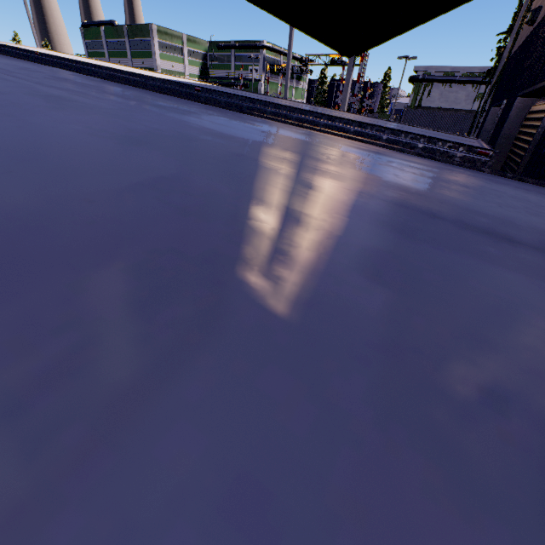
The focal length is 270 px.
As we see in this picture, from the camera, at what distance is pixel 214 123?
1623mm

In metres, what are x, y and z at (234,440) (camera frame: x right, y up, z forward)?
(-0.03, -0.13, 0.22)

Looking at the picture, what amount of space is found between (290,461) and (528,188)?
1.93m

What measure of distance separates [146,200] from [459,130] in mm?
44556

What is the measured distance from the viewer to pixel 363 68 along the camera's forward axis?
31328 millimetres

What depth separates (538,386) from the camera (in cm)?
32

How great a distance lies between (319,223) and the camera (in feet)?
2.01

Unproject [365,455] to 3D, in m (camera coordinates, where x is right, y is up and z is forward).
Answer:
(0.08, -0.15, 0.22)

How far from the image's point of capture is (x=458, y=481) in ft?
0.72

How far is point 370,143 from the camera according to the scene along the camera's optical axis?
6.36ft

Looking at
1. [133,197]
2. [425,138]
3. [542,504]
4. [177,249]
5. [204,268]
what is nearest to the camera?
[542,504]

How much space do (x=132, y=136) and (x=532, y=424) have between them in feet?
4.14

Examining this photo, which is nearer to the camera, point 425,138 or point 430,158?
point 430,158

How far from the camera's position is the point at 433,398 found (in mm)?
280

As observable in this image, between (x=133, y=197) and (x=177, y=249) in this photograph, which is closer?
(x=177, y=249)

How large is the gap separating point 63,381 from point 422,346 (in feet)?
1.26

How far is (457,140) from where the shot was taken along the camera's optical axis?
4316 millimetres

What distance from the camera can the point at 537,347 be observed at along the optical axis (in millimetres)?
375

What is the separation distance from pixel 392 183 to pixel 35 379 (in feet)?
3.75

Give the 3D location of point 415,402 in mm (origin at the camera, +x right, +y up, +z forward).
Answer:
(144, -130, 273)

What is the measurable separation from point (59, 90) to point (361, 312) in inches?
91.6

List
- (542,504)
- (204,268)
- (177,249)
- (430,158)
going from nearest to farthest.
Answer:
(542,504)
(204,268)
(177,249)
(430,158)

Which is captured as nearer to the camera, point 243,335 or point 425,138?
point 243,335
